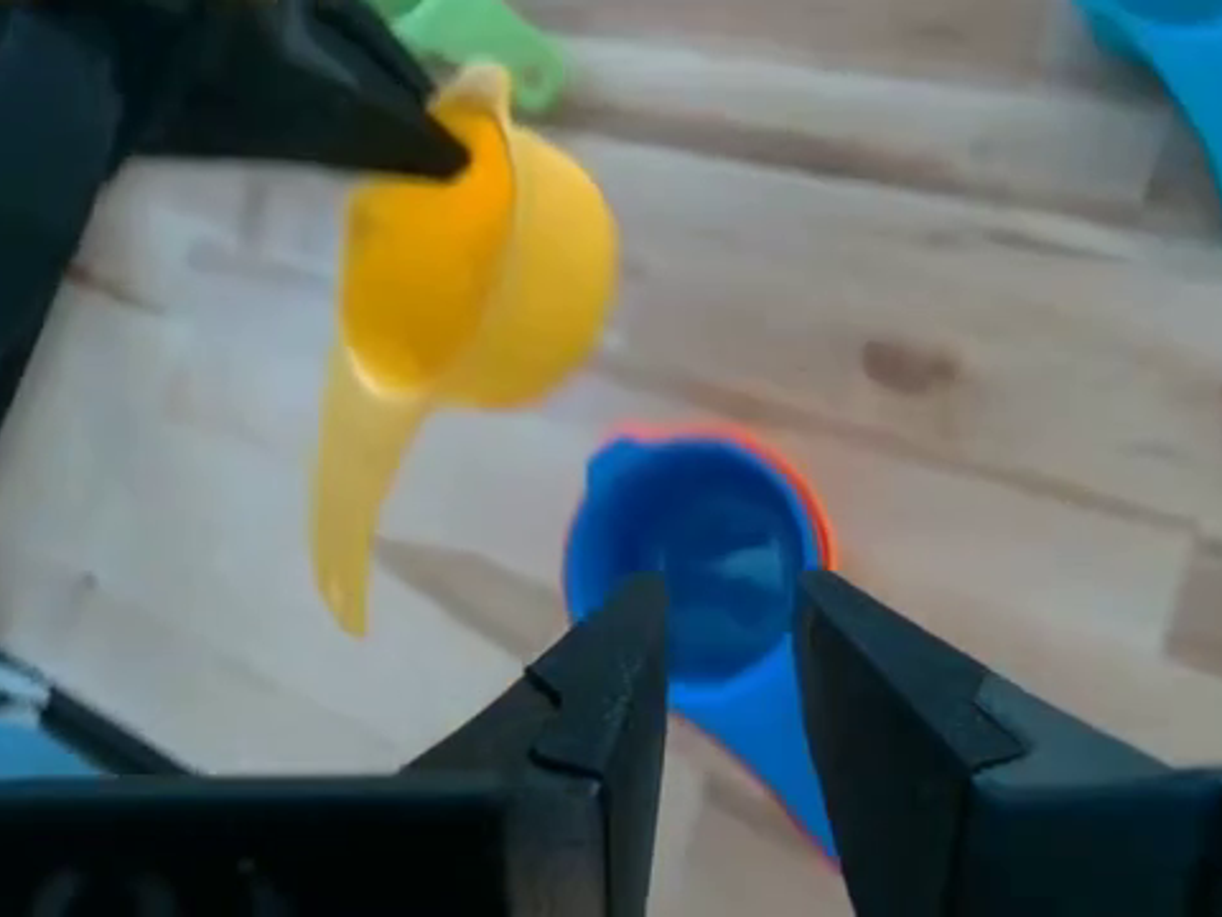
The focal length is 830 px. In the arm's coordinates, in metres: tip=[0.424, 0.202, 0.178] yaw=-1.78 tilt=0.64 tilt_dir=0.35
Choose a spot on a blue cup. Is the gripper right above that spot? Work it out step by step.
Blue cup: pixel (691, 561)
Going straight down, the gripper lands at: (896, 604)
Offset right in the picture ≈ -0.066 m
Offset up in the picture ≈ 0.015 m
Picture right, in the arm's axes = (cos(yaw), sin(yaw)) = (cos(-1.78), sin(-1.78)) = (-0.208, -0.978)
Picture up, in the arm's axes = (-sin(yaw), cos(yaw)) = (0.978, -0.208)
Move = offset right × picture right + offset up × picture up = -0.066 × (-0.208, -0.978) + 0.015 × (0.978, -0.208) = (0.028, 0.061) m
Target = tip + move = (0.424, 0.202) + (0.028, 0.061) = (0.452, 0.263) m
Length of the move = √(0.028² + 0.061²) = 0.067 m
Lined up (within 0.02 m)? 0.067 ≥ 0.02, so no
